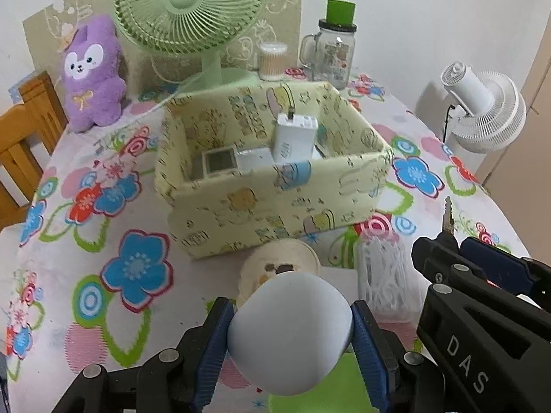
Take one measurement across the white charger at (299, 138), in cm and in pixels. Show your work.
True size ≈ 4.7 cm
Opposite edges: (275, 134), (315, 141)
Apparent size = √((315 − 275)² + (141 − 134)²) = 41 px
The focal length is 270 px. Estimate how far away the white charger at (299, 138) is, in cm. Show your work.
Depth = focal length × true size ÷ apparent size = 270 × 4.7 ÷ 41 = 31.0 cm
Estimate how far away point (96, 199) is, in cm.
29.6
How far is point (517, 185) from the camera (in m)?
0.94
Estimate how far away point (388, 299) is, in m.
0.22
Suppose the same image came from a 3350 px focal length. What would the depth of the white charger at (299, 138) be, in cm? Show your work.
Depth = focal length × true size ÷ apparent size = 3350 × 4.7 ÷ 41 = 384.0 cm
